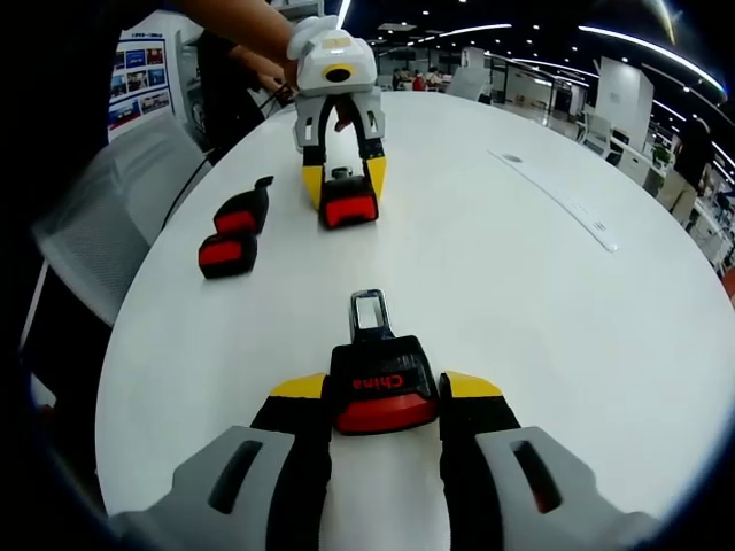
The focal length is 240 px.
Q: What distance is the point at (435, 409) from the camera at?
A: I'd estimate 0.094 metres.
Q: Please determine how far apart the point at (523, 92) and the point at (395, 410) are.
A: ~6.702 metres
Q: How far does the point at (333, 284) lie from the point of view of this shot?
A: The depth is 0.175 metres.
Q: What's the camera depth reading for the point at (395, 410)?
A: The point at (395, 410) sits about 0.092 metres away.
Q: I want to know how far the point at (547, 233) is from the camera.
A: Roughly 0.207 metres.
